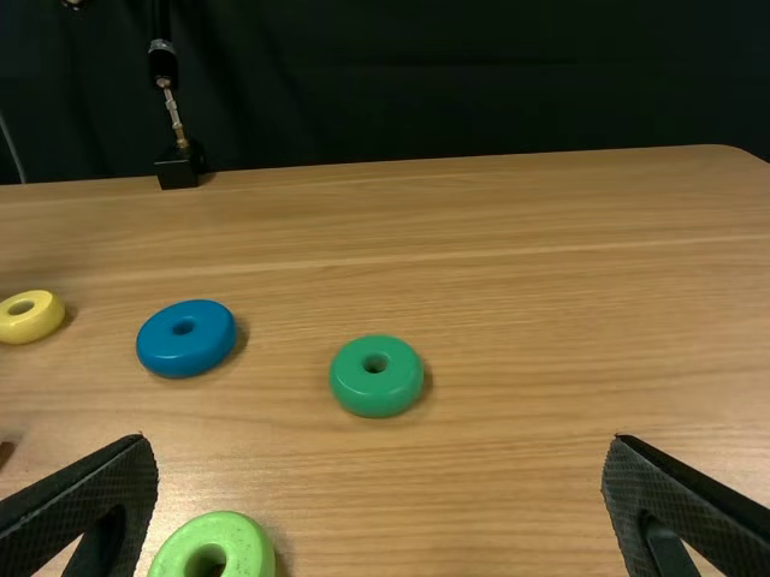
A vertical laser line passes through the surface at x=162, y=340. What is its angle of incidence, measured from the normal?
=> 1°
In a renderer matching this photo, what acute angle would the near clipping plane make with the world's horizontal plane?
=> 54°
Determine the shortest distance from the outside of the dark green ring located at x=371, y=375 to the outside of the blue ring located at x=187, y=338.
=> 0.079 m
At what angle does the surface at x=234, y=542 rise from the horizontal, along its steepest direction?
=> 1°
